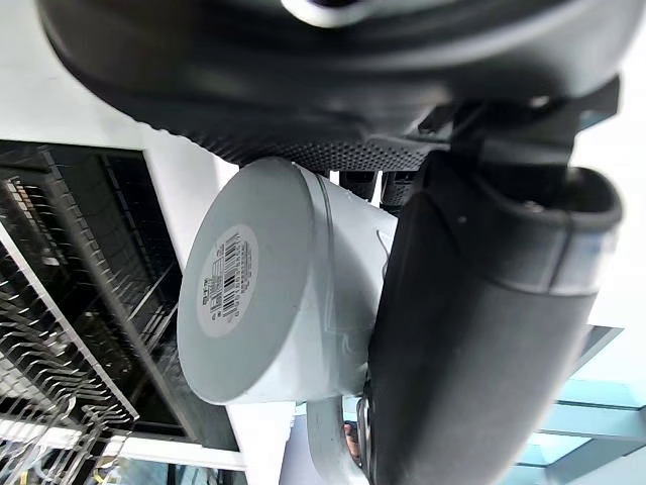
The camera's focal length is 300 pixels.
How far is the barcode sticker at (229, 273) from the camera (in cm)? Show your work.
Real span ~ 3.1 cm
Edges: (215, 335), (241, 225)
Span in pixels = sqrt((241 - 215)**2 + (335 - 225)**2) = 113 px
Depth = focal length * real span / span in pixels = 300 * 3.1 / 113 = 8.2 cm
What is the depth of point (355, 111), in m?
0.05
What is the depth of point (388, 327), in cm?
6.3
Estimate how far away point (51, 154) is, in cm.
24.3
